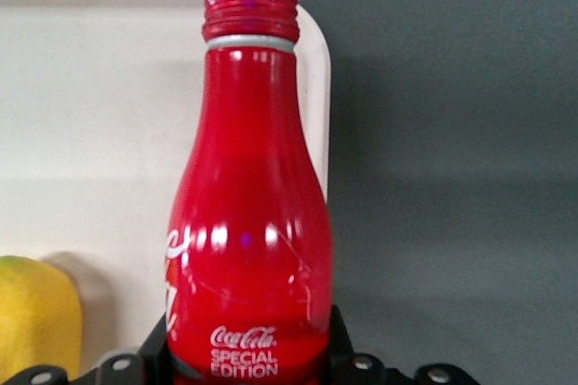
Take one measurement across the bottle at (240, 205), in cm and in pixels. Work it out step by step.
Physical size ≈ 4.1 cm
Opposite edges: (173, 205), (325, 205)
Size in pixels = 325 − 173 = 152 px
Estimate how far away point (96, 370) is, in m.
0.10
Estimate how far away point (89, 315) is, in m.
0.20
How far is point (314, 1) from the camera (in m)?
0.19
